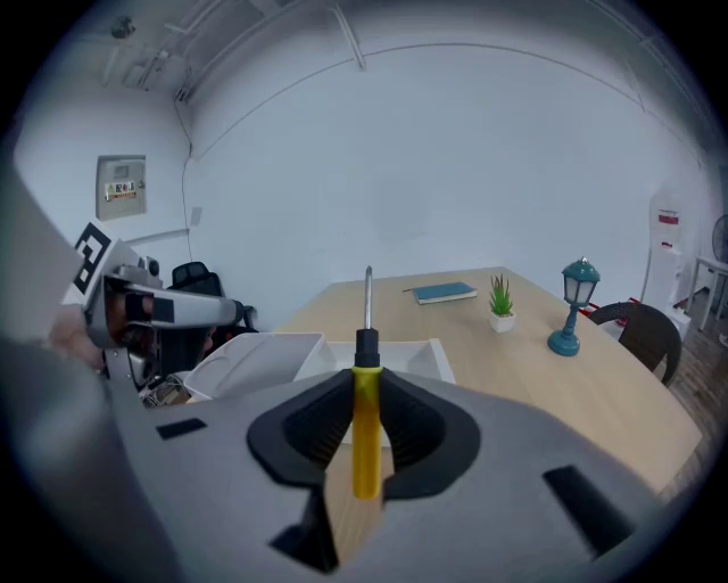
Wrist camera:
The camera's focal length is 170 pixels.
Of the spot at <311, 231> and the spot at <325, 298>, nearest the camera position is the spot at <325, 298>.
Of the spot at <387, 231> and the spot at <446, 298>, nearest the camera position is the spot at <446, 298>.
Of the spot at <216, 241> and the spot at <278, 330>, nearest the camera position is the spot at <278, 330>.
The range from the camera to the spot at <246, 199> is 104.5 centimetres.
